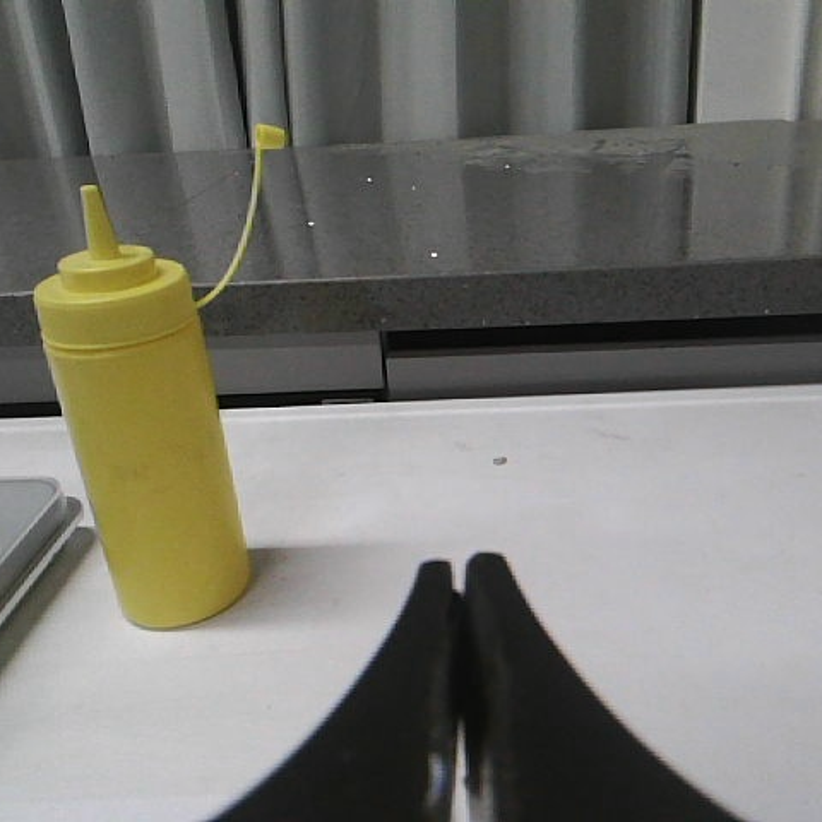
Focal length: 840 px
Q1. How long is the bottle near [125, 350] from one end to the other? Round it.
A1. ~20 centimeters

